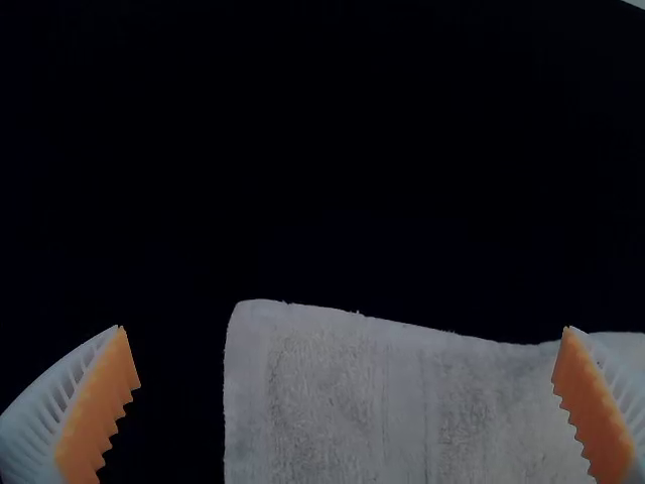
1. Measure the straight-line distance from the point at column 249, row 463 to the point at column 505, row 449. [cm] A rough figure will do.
10 centimeters
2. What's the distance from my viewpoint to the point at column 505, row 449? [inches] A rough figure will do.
8 inches
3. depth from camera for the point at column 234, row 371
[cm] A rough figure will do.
20 centimeters
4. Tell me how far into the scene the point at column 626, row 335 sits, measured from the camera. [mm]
254 millimeters
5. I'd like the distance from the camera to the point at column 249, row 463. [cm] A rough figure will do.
19 centimeters
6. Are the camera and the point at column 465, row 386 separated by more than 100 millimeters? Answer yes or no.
yes
